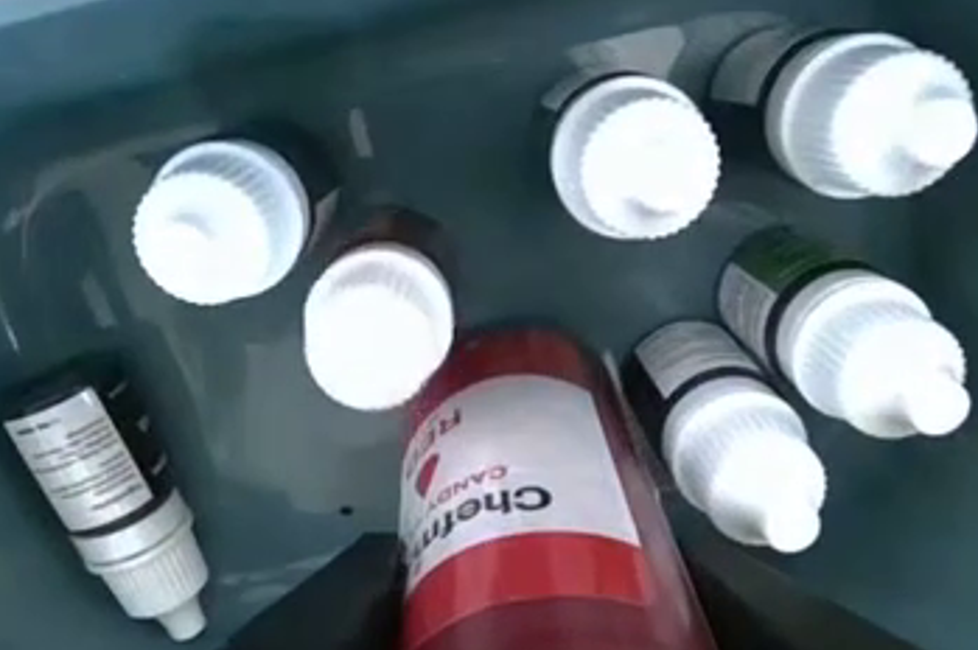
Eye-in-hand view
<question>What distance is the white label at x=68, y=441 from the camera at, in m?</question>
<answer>0.129 m</answer>
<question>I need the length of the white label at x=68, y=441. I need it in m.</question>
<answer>0.019 m</answer>
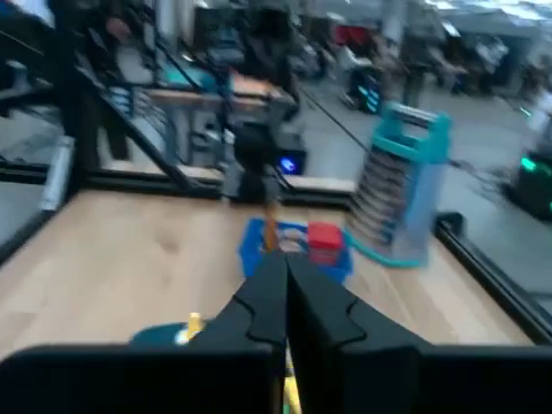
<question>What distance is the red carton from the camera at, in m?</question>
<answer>0.515 m</answer>
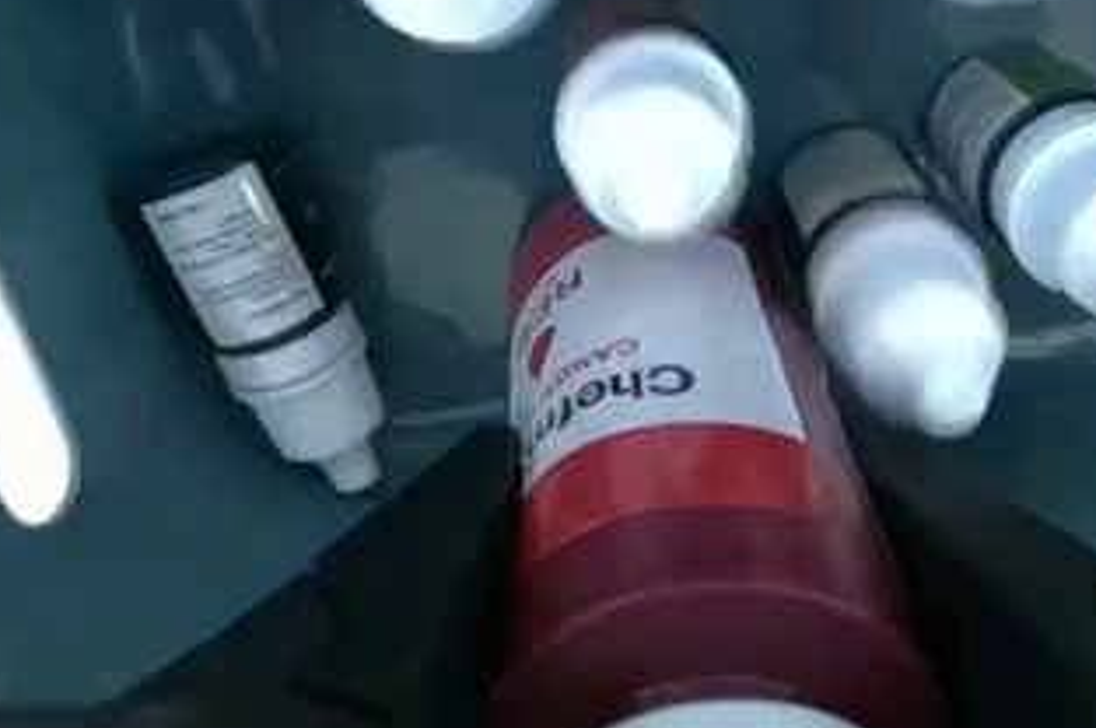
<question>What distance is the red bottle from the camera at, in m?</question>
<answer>0.075 m</answer>
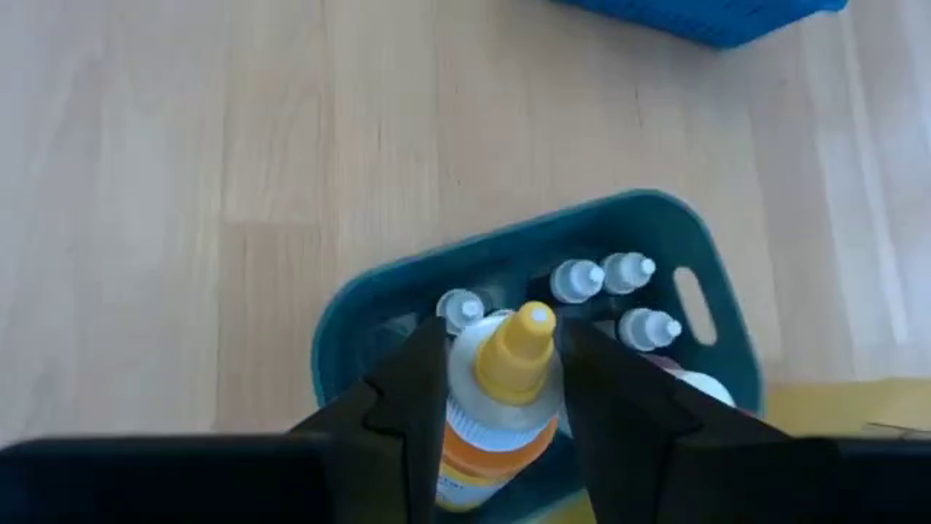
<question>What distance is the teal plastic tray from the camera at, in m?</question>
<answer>0.194 m</answer>
